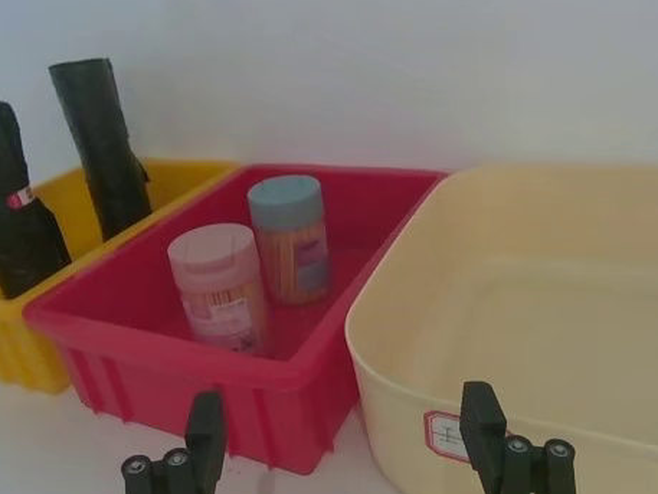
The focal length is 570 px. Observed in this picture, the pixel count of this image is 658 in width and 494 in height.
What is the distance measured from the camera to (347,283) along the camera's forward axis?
41.2 cm

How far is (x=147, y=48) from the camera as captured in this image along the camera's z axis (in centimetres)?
48.5

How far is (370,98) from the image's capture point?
0.423 metres

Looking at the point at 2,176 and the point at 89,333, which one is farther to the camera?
the point at 2,176

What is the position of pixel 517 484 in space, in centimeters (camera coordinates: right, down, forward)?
(4.7, 5.9, 13.6)

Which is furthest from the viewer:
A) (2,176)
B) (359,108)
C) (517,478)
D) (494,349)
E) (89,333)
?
(359,108)

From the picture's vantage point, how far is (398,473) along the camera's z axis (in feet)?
0.769

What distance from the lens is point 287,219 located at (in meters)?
0.363

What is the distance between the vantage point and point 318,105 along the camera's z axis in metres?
0.442

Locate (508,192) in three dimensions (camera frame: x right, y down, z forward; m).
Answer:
(0.123, -0.037, 0.391)

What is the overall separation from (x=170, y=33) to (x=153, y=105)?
67mm

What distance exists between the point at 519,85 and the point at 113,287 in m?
0.291

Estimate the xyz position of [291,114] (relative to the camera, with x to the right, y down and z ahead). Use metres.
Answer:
(-0.030, -0.104, 0.455)

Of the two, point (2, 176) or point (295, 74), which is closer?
point (2, 176)

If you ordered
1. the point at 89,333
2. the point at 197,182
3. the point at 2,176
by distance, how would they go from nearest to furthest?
the point at 89,333
the point at 2,176
the point at 197,182

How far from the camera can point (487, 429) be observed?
153mm

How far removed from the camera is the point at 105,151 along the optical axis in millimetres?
440

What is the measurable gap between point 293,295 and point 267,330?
0.056 metres

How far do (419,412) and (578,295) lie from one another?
21.3cm

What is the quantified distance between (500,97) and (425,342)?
6.89 inches

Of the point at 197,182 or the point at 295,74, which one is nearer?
the point at 295,74

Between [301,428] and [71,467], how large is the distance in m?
0.135

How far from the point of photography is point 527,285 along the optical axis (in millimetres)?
384
